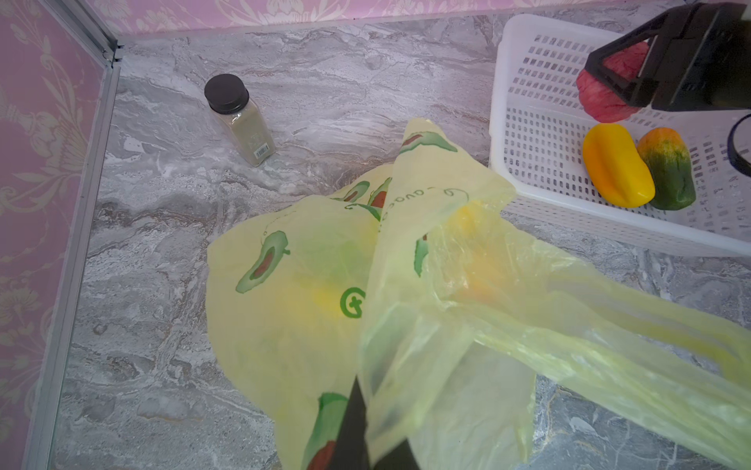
Operator: If the bottle at 225,92 were nudged slightly to the left from the camera's view, would the bottle at 225,92 and the yellow pepper at 616,167 end up closer together or further apart?
Robot: further apart
Operator: Pushing the yellow pepper at 616,167 away from the bottle at 225,92: left or right, camera view?
Robot: right
